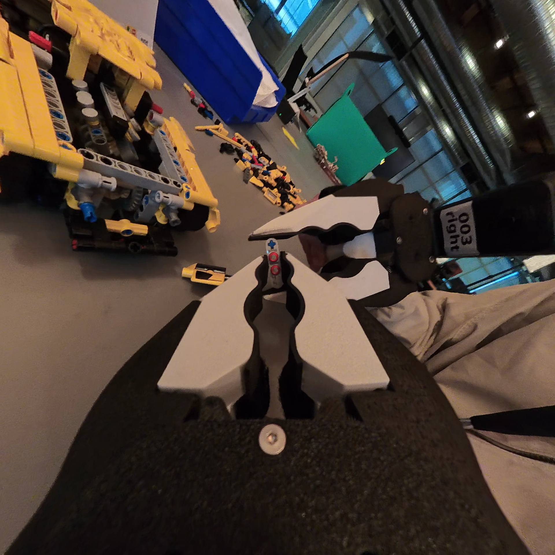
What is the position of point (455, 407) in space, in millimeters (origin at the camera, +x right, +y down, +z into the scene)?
(204, 149, 267)

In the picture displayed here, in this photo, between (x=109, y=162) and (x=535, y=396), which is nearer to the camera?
(x=109, y=162)

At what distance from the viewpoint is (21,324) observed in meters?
0.104

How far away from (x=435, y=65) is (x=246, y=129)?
5.733m

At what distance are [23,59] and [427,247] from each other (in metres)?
0.274

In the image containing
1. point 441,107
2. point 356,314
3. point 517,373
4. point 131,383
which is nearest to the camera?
point 131,383

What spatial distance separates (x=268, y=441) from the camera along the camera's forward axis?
51 mm

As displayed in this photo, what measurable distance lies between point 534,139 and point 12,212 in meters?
5.724

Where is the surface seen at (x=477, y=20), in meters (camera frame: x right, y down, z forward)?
(2.776, -3.567, 3.234)

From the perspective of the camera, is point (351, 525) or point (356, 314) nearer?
point (351, 525)

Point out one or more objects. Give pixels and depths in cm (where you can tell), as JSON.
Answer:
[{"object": "grey table", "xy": [90, 315], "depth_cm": 12.5}, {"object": "blue bin", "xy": [210, 60], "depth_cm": 38.1}, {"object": "small grey beam", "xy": [273, 264], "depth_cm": 13.7}, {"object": "partly built yellow car model", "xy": [90, 150]}]

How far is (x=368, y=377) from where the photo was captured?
0.217ft

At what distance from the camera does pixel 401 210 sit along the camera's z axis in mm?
181

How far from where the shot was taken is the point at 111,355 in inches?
4.82

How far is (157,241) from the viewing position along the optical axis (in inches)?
6.06

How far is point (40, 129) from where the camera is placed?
0.100 m

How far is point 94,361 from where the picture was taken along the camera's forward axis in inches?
4.57

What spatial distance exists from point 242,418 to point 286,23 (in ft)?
22.958
